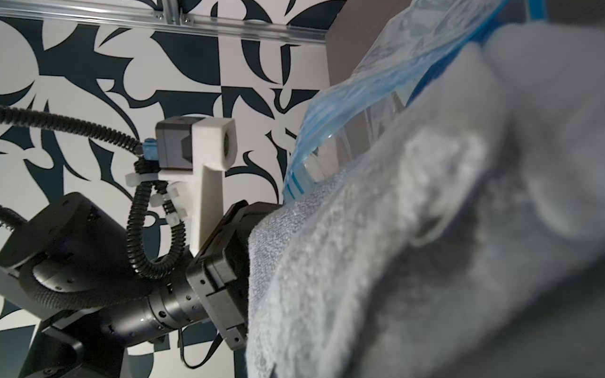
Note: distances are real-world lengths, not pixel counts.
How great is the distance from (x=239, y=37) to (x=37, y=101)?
47.7cm

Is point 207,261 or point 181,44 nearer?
point 207,261

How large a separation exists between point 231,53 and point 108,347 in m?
0.746

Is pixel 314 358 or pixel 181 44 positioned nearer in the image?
pixel 314 358

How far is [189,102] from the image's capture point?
2.665 ft

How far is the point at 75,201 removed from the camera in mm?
237

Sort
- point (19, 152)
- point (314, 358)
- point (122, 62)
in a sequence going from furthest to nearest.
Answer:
point (122, 62) > point (19, 152) > point (314, 358)

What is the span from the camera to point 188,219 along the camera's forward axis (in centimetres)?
23.1

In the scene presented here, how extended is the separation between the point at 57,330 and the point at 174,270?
8.5 cm

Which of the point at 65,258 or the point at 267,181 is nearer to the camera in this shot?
the point at 65,258

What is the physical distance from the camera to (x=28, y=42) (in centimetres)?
72.6

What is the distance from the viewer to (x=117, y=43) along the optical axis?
776 millimetres

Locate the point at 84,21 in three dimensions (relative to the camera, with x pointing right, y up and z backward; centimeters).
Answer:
(-50.9, 36.9, -76.0)

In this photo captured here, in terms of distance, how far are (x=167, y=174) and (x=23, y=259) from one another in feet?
0.325

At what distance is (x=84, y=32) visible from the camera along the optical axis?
2.489 ft

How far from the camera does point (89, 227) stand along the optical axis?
9.00 inches

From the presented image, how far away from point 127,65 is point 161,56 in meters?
0.079

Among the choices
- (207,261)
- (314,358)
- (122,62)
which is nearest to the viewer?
(314,358)

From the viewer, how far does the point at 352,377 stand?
7.2 centimetres

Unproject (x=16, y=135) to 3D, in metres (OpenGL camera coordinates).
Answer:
(-0.605, 0.108, -0.709)

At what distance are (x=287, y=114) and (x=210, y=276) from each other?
0.725 m

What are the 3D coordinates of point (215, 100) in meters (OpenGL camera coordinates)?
(-0.225, 0.216, -0.831)

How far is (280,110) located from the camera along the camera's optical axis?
878mm
